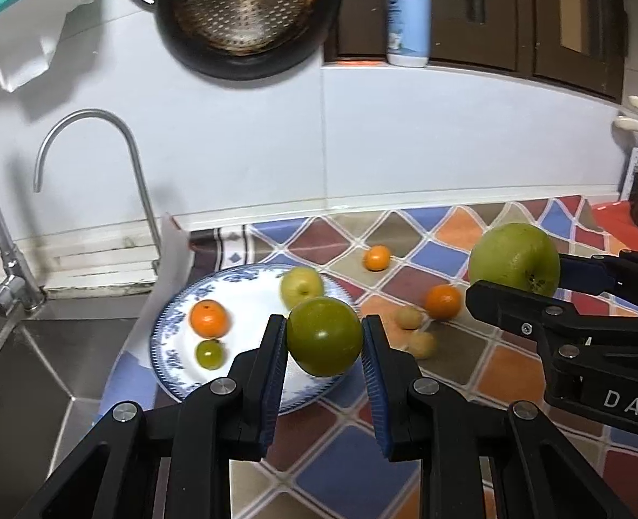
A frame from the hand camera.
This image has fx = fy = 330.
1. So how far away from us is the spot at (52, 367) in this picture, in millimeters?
I'd estimate 304 millimeters.
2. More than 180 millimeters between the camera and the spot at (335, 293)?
Yes
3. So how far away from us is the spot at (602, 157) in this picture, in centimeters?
Maybe 49.7 centimeters.
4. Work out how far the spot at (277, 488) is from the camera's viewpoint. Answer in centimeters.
Estimated at 19.9 centimeters.
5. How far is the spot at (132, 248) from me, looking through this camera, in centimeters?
Close to 45.1 centimeters.
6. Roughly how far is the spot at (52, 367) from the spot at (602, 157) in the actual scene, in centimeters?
Straight line: 103.4 centimeters.
